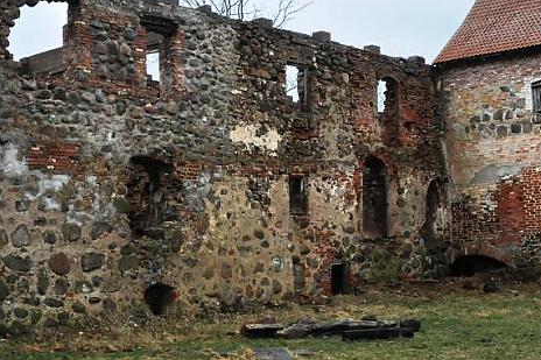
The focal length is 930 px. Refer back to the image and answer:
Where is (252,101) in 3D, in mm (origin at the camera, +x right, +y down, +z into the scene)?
(-350, -1512, 17975)

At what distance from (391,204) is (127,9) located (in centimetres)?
835

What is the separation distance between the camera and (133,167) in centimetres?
1587

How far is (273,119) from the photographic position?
60.3 feet

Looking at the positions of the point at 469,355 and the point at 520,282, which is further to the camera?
the point at 520,282

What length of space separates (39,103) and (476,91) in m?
11.8

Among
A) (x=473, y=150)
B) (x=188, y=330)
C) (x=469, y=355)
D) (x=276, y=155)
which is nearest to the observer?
(x=469, y=355)

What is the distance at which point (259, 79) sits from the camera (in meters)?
18.2

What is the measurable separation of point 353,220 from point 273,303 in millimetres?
3202

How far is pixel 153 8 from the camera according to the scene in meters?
16.2

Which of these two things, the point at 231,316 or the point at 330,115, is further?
the point at 330,115

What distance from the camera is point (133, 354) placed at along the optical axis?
1238cm

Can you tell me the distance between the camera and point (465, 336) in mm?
13770

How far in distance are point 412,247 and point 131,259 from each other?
833cm

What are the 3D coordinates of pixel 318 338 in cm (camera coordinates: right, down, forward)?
(71, 233, 1372)

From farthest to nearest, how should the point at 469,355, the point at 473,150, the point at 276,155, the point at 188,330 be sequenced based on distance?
the point at 473,150, the point at 276,155, the point at 188,330, the point at 469,355

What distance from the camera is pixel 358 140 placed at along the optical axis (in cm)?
2031

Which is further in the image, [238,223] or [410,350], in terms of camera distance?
[238,223]

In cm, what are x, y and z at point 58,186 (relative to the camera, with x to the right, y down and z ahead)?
(-330, 11, 1443)

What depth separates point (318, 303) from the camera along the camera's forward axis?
1819 cm

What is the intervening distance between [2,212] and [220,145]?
4.77m

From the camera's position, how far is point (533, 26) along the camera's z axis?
22.2 m

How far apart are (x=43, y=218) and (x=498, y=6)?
46.8ft
